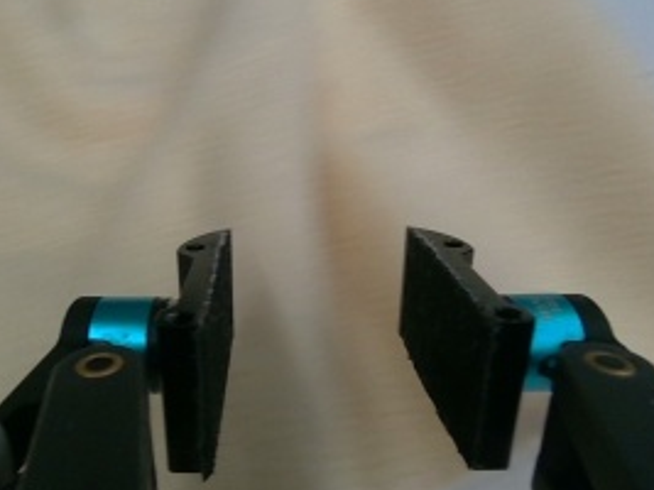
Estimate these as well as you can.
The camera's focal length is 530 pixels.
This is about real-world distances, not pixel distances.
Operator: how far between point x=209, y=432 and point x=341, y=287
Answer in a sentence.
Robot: In the real scene, point x=209, y=432 and point x=341, y=287 are separated by 8.9cm, point to point.
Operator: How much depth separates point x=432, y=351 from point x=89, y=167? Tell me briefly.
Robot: Depth-wise, point x=89, y=167 exceeds point x=432, y=351 by 8.6cm.
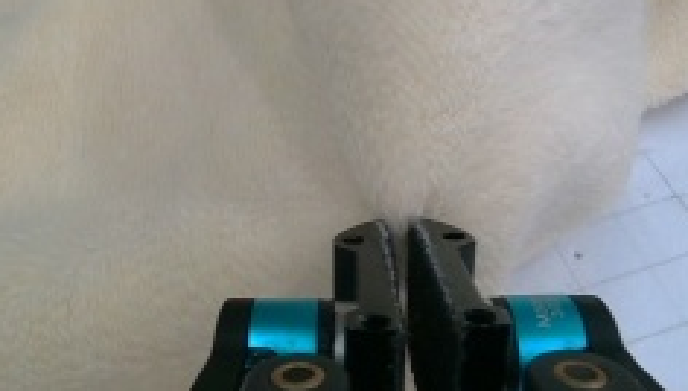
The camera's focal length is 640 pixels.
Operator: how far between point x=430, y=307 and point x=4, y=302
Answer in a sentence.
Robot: In the real scene, point x=430, y=307 and point x=4, y=302 are separated by 10.2cm, point to point.
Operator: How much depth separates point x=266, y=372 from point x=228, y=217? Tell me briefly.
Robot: Depth-wise, point x=228, y=217 exceeds point x=266, y=372 by 8.1cm.
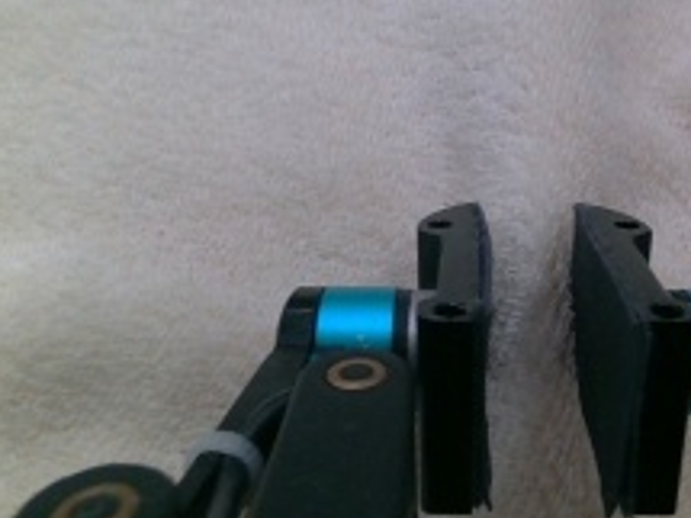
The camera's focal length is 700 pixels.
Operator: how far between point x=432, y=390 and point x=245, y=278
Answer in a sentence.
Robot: In the real scene, point x=432, y=390 and point x=245, y=278 are separated by 6.6cm, point to point.
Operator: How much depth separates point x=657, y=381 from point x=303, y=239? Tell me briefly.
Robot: Depth-wise, point x=303, y=239 exceeds point x=657, y=381 by 6.7cm.
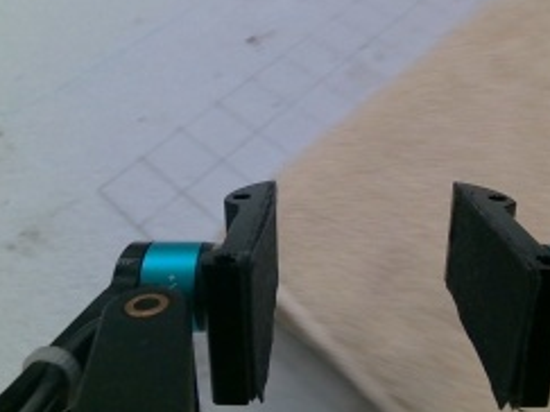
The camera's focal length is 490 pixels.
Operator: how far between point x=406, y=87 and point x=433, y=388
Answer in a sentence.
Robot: In the real scene, point x=406, y=87 and point x=433, y=388 are separated by 12.6cm, point to point.
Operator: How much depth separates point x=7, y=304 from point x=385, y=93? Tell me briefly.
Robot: Depth-wise, point x=385, y=93 exceeds point x=7, y=304 by 4.6cm.
